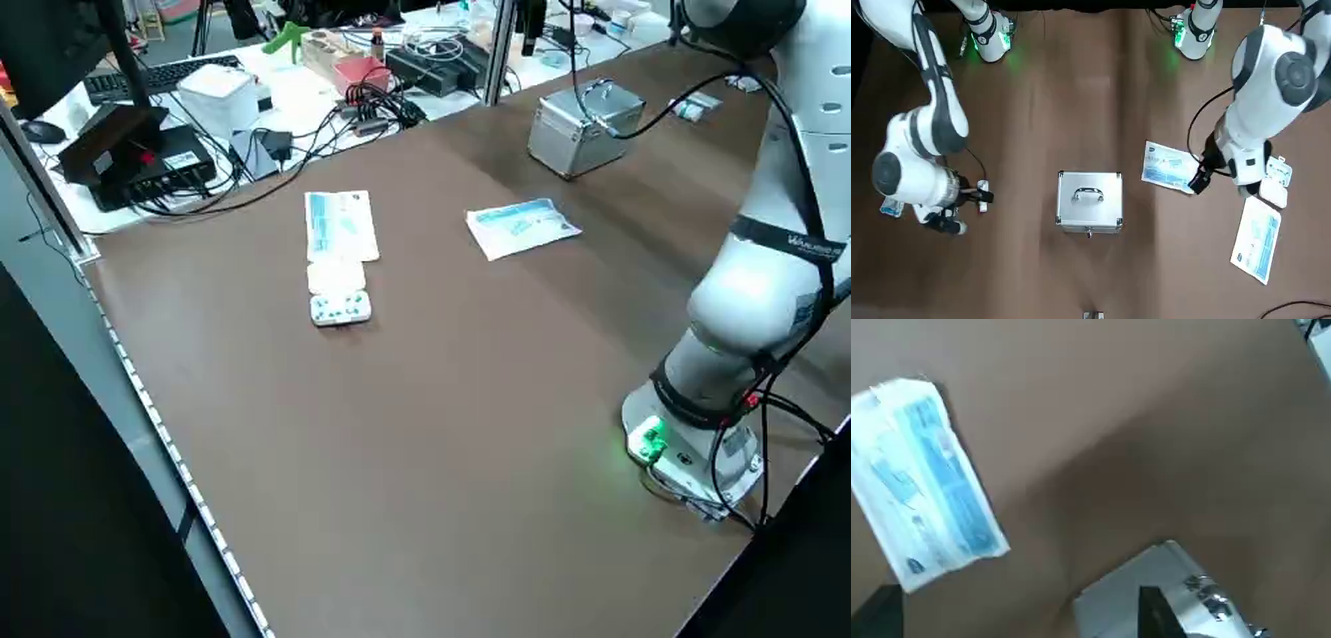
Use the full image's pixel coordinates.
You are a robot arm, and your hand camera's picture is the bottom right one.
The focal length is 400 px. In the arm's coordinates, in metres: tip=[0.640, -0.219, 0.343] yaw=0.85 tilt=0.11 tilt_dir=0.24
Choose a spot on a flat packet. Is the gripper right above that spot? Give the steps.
Flat packet: at (915, 479)
Where the gripper would land: (1017, 451)
Error right in the image ≈ -0.122 m
Error up in the image ≈ -0.030 m
Image right, in the arm's axes = (cos(yaw), sin(yaw)) = (cos(0.85), sin(0.85)) = (0.660, 0.751)
Image up, in the arm's axes = (-sin(yaw), cos(yaw)) = (-0.751, 0.660)
Move = error right · image right + error up · image up = -0.122 · (0.660, 0.751) + (-0.030) · (-0.751, 0.660) = (-0.058, -0.111) m
New position = tip + move = (0.640, -0.219) + (-0.058, -0.111) = (0.582, -0.330) m
Length of the move = √((-0.058)² + (-0.111)²) = 0.125 m
Lined up (within 0.02 m)? 0.125 ≥ 0.02, so no
